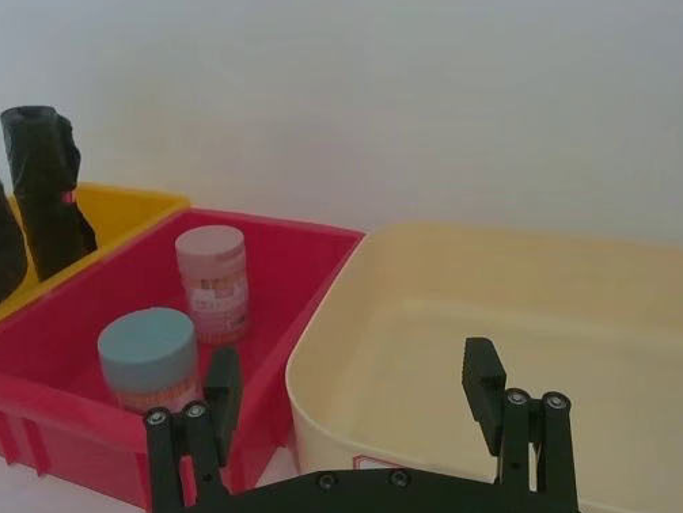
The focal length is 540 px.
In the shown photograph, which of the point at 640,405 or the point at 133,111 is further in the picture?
the point at 133,111

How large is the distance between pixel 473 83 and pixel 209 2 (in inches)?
9.75

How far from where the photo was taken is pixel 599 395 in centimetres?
36.4

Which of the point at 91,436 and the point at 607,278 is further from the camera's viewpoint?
the point at 607,278

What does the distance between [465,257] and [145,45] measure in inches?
14.56

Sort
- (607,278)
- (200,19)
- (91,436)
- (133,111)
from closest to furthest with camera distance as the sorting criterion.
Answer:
(91,436) → (607,278) → (200,19) → (133,111)

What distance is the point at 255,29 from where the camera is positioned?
0.478 meters

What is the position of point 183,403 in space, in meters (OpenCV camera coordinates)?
(-0.085, 0.079, 0.286)

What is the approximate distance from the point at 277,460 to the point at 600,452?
19.3cm

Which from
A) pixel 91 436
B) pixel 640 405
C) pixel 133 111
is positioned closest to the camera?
pixel 91 436

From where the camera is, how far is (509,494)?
0.111 metres

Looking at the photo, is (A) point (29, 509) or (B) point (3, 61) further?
(B) point (3, 61)

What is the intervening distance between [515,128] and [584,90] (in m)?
0.059

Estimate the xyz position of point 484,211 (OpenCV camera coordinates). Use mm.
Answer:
(131, -42, 495)

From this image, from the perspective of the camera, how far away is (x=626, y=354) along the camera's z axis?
398 mm

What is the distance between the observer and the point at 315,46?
1.548 ft

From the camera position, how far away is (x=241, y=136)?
537 mm

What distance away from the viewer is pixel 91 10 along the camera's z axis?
51.8 centimetres

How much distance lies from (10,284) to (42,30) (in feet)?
1.121

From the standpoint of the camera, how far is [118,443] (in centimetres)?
23.7

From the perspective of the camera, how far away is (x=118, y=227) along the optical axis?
0.524 metres

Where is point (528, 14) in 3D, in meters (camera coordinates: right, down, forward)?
(0.145, -0.188, 0.411)

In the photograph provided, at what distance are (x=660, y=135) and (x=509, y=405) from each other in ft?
1.206
